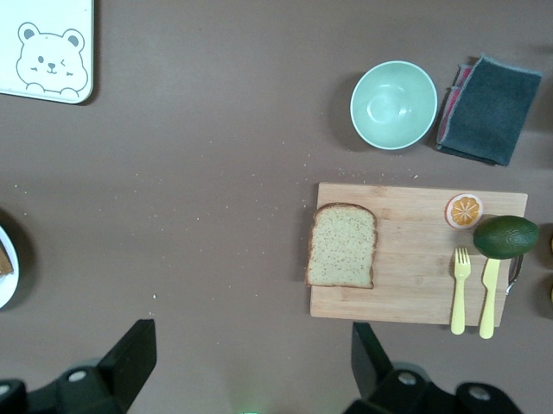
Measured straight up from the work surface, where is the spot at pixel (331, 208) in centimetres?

2.9 centimetres.

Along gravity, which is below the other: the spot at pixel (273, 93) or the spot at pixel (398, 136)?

The spot at pixel (273, 93).

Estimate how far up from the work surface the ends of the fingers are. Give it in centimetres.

40.0 centimetres.

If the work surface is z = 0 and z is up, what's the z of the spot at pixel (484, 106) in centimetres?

1.6 centimetres.

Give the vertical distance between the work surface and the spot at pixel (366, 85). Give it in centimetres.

3.1 centimetres.

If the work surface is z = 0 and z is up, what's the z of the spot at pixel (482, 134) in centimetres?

1.9 centimetres.

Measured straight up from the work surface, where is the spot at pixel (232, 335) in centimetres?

0.0 centimetres.

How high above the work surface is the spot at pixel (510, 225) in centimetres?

6.6 centimetres.

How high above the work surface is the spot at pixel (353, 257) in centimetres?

3.0 centimetres.

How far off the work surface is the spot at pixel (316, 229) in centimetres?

3.0 centimetres.

